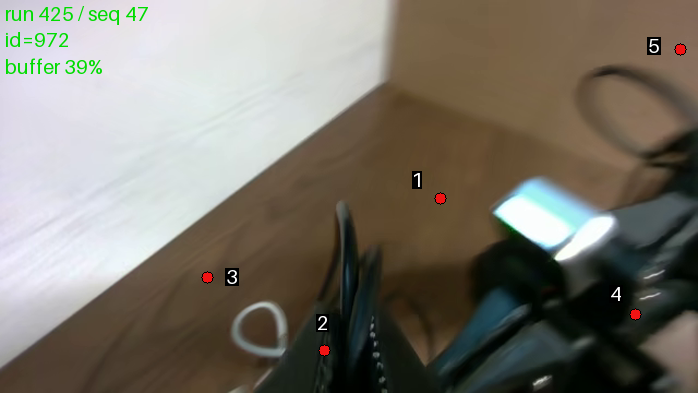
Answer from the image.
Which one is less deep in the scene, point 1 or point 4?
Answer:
Point 4.
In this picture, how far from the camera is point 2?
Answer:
0.074 m.
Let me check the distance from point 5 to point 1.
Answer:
0.494 m.
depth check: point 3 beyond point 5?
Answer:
Nope.
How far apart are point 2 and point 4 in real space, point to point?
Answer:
0.177 m.
